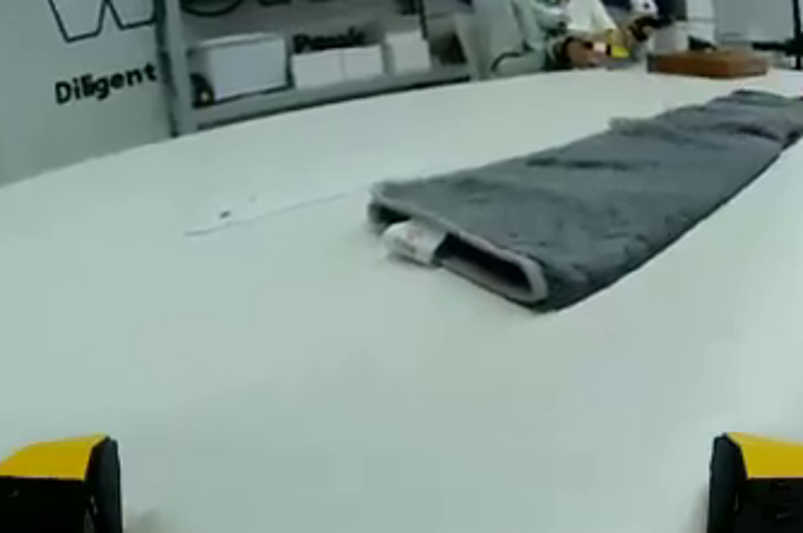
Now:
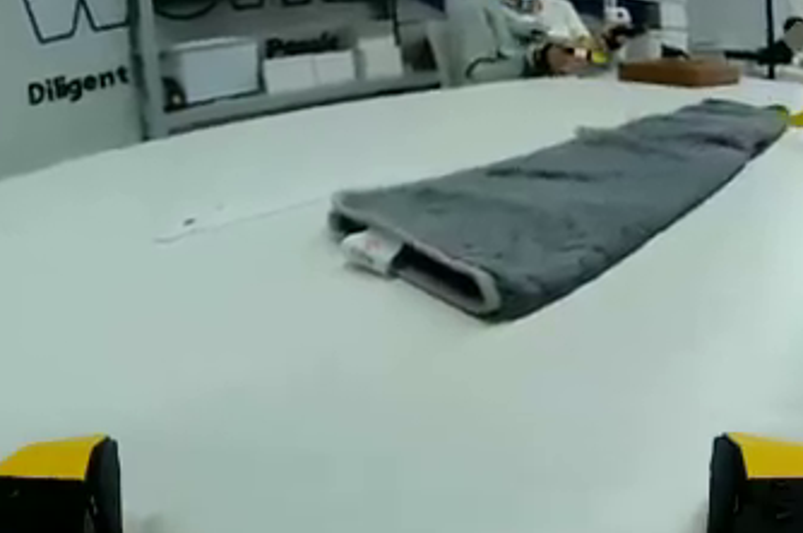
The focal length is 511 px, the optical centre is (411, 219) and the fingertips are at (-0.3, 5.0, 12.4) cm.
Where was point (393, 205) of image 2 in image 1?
[432, 195]
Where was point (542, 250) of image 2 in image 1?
[588, 238]
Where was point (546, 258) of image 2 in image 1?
[593, 246]
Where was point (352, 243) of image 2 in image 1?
[394, 234]
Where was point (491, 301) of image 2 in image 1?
[539, 289]
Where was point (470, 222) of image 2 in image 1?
[512, 211]
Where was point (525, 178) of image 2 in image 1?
[562, 168]
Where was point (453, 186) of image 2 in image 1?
[493, 175]
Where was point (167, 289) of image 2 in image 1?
[202, 282]
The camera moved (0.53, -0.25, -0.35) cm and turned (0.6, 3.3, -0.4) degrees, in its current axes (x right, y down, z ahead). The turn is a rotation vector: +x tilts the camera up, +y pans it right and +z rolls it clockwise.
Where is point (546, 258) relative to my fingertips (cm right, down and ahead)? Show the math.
Match in image 1: (593, 246)
Lens distortion: too large to triangulate
Estimated depth ≈ 23.6 cm
Right of the camera ≈ 6.4 cm
Down from the camera ≈ 1.8 cm
Offset = (right, down, depth) − fingertips = (6.4, 1.8, 23.6) − (-0.3, 5.0, 12.4) = (6.7, -3.2, 11.2) cm
Between the fingers? no
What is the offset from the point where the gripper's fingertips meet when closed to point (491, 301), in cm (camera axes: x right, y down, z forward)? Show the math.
Match in image 1: (539, 289)
Lens distortion: too large to triangulate
Estimated depth ≈ 20.7 cm
Right of the camera = (x − centre x) × depth / focal length = (491 − 411) × 20.7 / 511 = 3.2 cm
Down from the camera = (y − centre y) × depth / focal length = (301 − 219) × 20.7 / 511 = 3.3 cm
Offset = (right, down, depth) − fingertips = (3.2, 3.3, 20.7) − (-0.3, 5.0, 12.4) = (3.5, -1.7, 8.3) cm
Between the fingers? no
